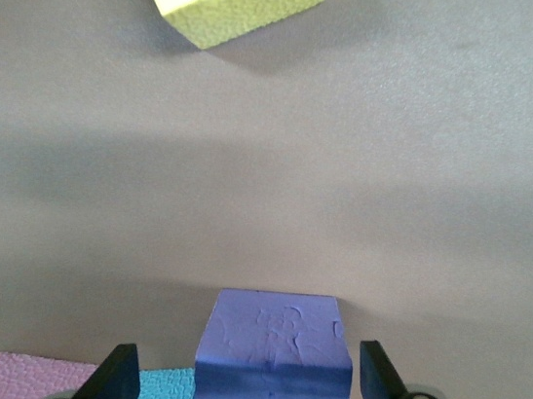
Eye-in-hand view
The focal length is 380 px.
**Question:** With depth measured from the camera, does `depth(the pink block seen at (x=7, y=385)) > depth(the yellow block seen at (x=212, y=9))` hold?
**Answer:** yes

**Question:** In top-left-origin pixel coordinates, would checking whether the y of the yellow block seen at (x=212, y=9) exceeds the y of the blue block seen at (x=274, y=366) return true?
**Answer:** no

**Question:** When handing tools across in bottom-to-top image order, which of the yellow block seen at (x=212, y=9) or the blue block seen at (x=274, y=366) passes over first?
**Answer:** the blue block

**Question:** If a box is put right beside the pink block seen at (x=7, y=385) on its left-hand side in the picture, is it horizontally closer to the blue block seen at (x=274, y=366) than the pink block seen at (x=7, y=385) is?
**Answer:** no

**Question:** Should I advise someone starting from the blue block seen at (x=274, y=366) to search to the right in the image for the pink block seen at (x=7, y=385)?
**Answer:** no

